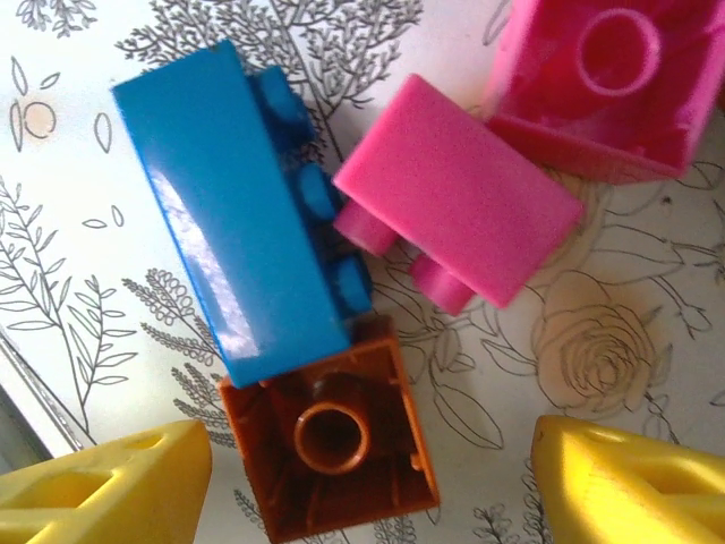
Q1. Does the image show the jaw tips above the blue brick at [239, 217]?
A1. No

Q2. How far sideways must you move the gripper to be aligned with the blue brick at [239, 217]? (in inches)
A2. Left 0.8 inches

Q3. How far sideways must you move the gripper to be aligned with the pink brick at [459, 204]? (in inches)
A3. Right 0.5 inches

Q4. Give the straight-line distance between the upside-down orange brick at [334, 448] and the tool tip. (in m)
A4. 0.008 meters

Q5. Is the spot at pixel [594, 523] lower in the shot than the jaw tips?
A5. Yes

